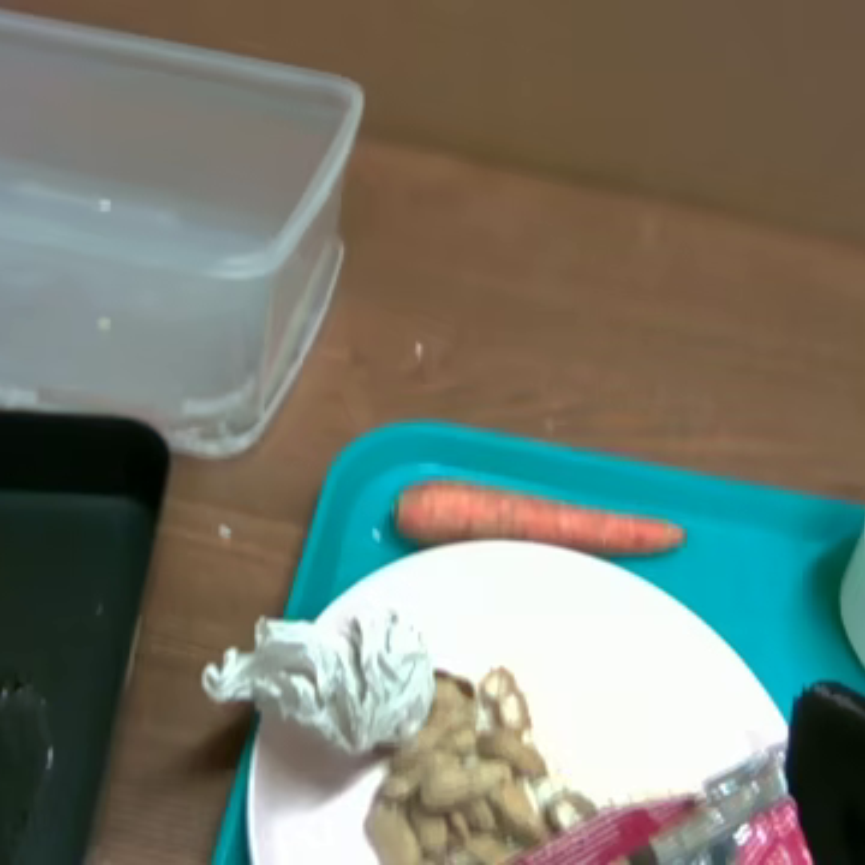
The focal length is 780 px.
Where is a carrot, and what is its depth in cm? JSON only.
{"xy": [452, 512], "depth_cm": 31.6}
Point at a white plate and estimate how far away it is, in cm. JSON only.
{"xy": [649, 705], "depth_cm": 28.6}
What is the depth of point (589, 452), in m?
0.369
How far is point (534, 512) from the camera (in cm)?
32.4
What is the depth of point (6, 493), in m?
0.322
